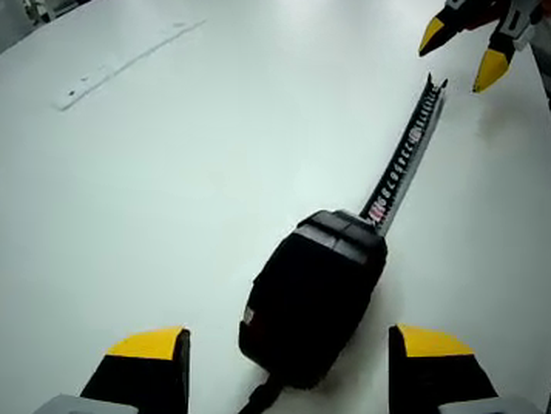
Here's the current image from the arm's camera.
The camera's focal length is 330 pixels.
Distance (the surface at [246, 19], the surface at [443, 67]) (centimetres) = 34.4
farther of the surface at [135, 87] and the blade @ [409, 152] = surface at [135, 87]
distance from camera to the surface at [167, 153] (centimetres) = 29.4
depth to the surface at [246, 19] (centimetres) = 50.7
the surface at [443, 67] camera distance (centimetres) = 38.4
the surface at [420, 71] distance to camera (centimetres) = 37.5
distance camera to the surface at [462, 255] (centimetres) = 21.3
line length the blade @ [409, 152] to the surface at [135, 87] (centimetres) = 33.9
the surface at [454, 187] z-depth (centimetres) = 25.2
